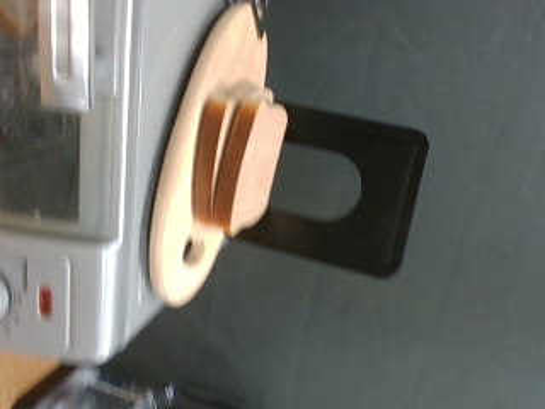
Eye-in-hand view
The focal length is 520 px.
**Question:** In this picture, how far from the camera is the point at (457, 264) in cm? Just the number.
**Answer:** 56.6

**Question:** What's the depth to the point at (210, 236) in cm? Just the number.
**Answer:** 38.2

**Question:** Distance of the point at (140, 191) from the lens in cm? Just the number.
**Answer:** 30.2

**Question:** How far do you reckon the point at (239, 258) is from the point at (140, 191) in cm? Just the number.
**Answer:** 34.7

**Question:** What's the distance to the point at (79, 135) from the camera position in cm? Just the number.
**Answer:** 28.1

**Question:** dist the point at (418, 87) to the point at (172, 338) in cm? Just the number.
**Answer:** 45.3

